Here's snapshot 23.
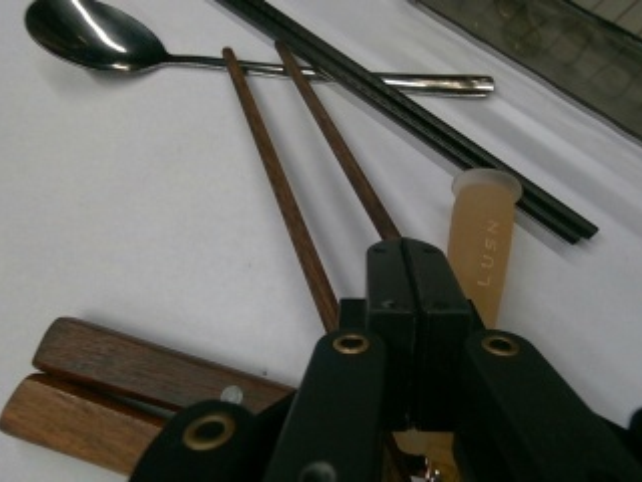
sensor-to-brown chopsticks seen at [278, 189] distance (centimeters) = 15.0
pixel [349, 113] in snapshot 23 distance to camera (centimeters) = 16.2
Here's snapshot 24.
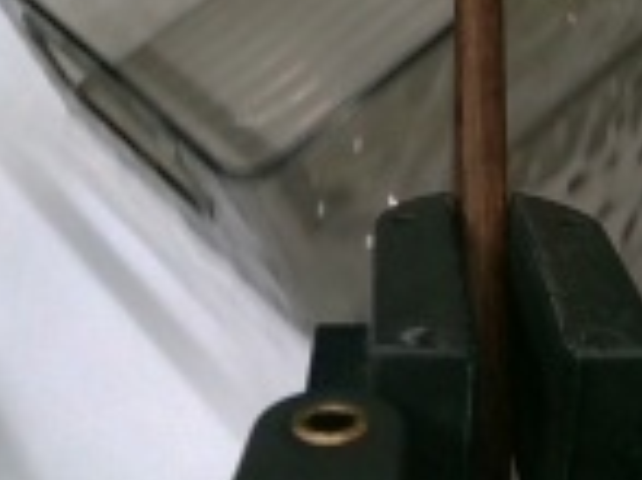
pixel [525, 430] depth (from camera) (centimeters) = 8.4
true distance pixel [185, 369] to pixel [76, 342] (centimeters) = 3.7
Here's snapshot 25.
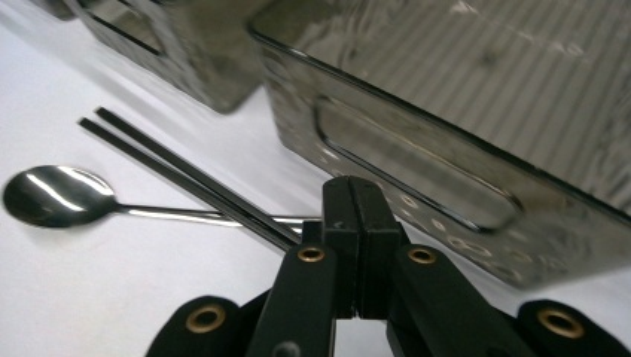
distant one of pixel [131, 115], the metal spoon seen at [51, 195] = pixel [131, 115]
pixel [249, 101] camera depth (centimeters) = 20.8
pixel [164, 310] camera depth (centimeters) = 15.2
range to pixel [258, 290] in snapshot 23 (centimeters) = 13.7
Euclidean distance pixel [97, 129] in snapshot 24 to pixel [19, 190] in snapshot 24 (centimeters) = 4.3
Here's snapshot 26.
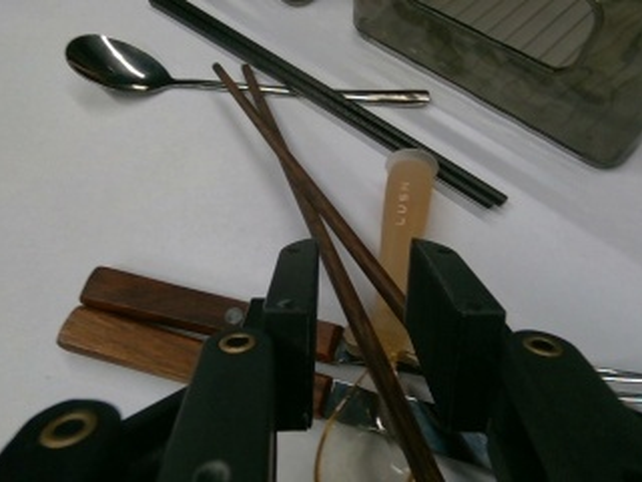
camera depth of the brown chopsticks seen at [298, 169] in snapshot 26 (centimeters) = 18.6
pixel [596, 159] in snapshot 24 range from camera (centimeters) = 20.6
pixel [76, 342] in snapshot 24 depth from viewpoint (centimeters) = 27.8
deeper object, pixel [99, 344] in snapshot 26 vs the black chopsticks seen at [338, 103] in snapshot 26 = black chopsticks seen at [338, 103] in snapshot 26
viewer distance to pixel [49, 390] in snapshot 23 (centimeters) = 12.3
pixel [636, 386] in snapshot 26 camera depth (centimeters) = 14.1
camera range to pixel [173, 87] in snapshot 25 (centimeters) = 22.0
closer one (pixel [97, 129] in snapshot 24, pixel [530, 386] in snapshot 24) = pixel [530, 386] in snapshot 24
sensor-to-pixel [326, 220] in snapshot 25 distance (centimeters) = 7.8
